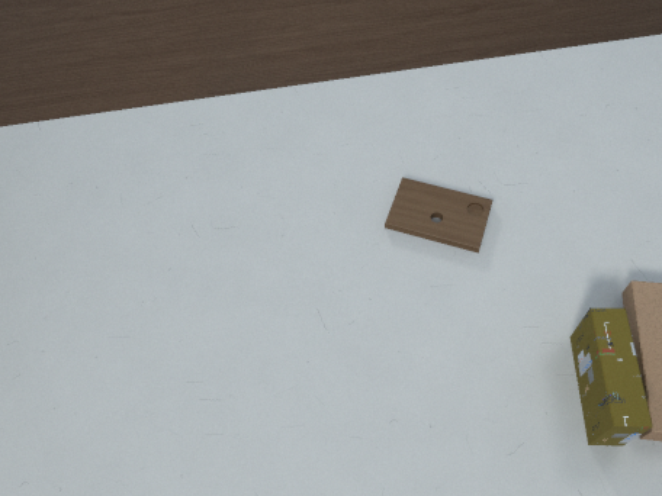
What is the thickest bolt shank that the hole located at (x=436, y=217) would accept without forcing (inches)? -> 0.5
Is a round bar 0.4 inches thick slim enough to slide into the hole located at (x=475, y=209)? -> yes
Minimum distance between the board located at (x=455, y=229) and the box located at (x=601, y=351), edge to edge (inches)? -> 4.1
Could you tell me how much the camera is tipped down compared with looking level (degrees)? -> 60
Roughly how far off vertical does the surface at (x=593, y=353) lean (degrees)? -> 2
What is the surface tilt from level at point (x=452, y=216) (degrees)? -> 0
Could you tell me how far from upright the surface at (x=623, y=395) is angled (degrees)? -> 90
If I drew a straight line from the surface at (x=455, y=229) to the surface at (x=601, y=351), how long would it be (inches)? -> 6.7
